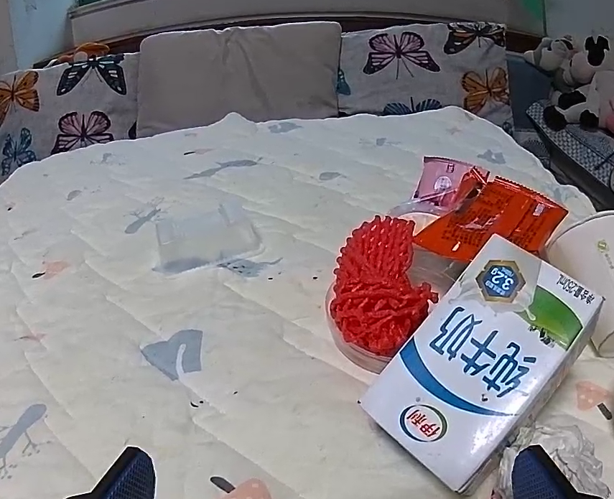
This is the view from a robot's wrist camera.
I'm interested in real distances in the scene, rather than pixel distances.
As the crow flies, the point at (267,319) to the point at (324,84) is 106.2cm.
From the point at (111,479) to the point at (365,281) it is 17.2cm.
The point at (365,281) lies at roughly 23.5cm from the camera.
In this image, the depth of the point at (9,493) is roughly 17.5cm.
